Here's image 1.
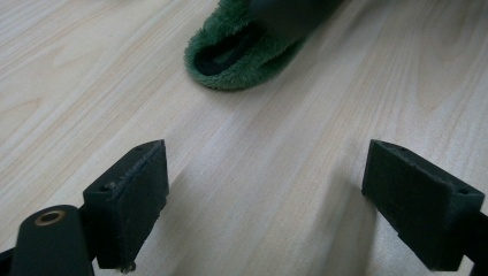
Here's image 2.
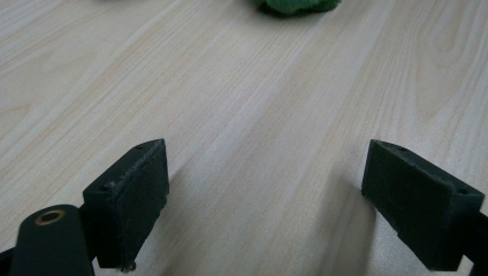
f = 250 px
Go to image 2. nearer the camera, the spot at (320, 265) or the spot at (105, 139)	The spot at (320, 265).
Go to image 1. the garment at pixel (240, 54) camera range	120 millimetres.
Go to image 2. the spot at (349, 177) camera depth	107 millimetres.
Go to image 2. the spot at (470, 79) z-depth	132 millimetres.
